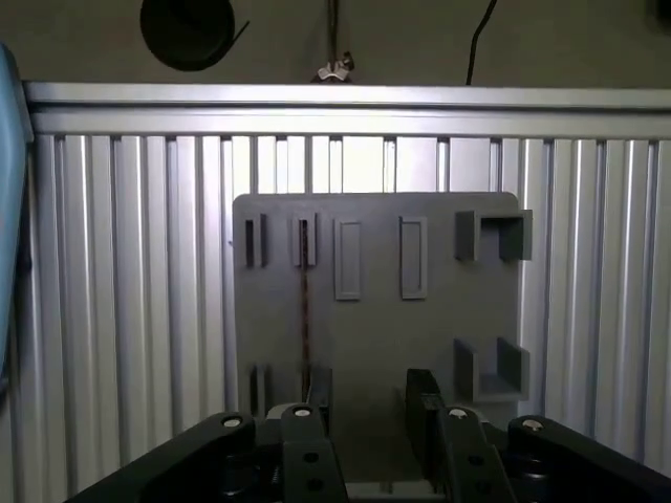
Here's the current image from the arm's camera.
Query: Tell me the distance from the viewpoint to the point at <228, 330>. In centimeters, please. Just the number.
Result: 30.7
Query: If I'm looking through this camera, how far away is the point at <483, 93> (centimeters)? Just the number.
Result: 30.1
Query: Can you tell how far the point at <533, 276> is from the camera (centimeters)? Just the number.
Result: 31.0
